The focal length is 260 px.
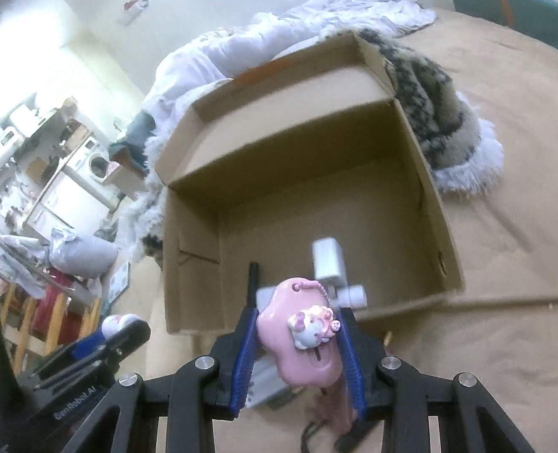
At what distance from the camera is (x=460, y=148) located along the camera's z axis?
25.4 centimetres

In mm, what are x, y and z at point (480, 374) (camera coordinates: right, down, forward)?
(179, 129, 149)

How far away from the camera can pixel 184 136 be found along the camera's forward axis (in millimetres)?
364

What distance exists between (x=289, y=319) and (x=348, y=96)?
231 millimetres

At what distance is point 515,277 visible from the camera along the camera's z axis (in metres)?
0.178

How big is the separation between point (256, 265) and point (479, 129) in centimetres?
35.5

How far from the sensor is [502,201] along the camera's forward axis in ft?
0.739

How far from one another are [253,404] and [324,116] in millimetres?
299

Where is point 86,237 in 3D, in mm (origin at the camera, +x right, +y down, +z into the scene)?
(-1478, 47, 1577)

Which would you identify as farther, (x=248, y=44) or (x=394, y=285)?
(x=248, y=44)

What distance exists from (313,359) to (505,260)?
244mm

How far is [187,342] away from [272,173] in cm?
26.4

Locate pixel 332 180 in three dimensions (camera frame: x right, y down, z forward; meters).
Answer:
(0.067, -0.059, 0.318)

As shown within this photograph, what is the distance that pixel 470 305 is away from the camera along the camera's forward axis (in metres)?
0.190

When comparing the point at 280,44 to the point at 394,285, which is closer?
the point at 394,285

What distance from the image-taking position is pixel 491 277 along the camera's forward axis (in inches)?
7.66

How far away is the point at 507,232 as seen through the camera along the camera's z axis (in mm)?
206

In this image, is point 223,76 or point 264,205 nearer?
point 264,205

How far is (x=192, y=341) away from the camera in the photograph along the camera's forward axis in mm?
327

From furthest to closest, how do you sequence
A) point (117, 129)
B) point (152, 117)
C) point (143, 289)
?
point (117, 129) > point (143, 289) > point (152, 117)

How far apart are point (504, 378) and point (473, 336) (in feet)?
0.182

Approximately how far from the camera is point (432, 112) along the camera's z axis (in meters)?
0.293

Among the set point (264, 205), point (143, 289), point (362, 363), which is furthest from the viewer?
point (143, 289)
